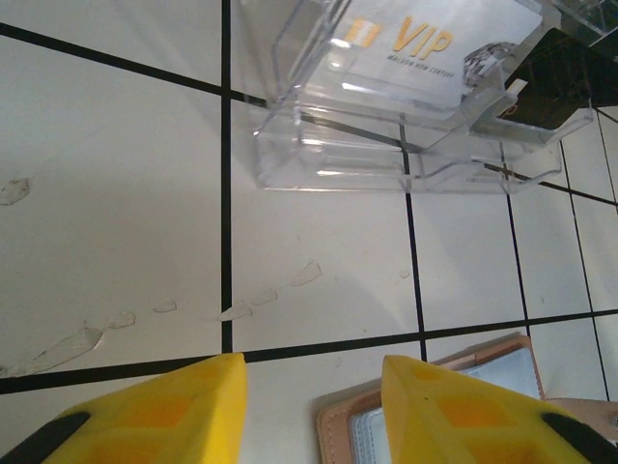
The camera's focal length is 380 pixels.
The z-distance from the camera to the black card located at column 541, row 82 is 18.1cm.
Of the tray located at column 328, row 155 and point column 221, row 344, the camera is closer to point column 221, row 344.
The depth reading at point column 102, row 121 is 12.2cm.
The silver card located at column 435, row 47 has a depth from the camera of 14.3cm.
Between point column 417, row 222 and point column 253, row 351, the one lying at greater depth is point column 417, row 222.
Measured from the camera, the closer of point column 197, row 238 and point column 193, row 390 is point column 193, row 390.
